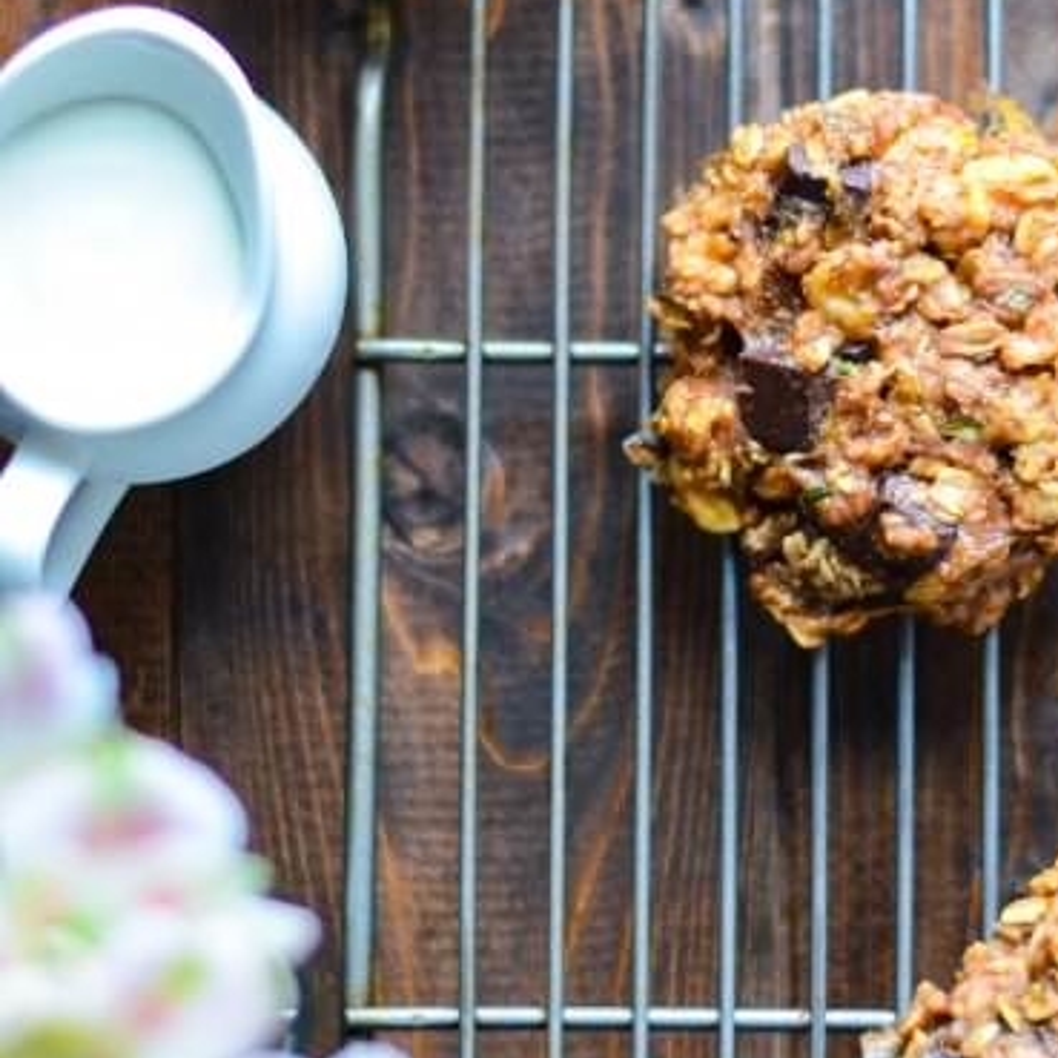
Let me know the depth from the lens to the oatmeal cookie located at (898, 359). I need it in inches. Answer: I'd say 18.5 in.
